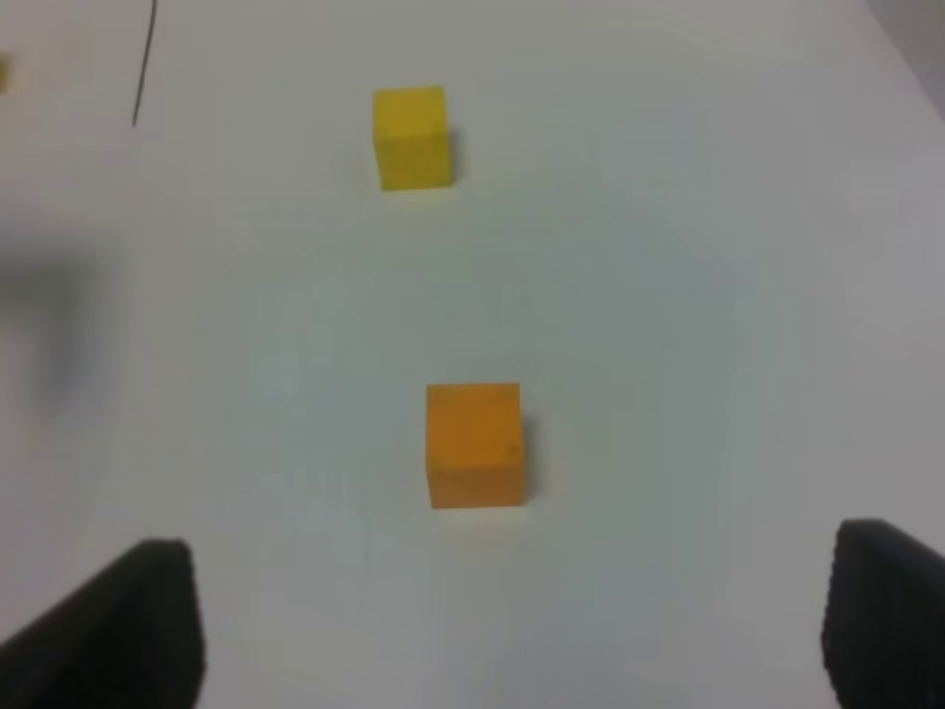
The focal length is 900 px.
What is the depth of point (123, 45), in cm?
60.5
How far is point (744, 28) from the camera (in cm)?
61.9
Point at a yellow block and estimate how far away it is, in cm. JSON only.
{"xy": [409, 135], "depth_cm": 48.8}
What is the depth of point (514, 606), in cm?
36.8
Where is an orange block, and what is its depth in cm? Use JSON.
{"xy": [476, 442], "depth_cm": 36.9}
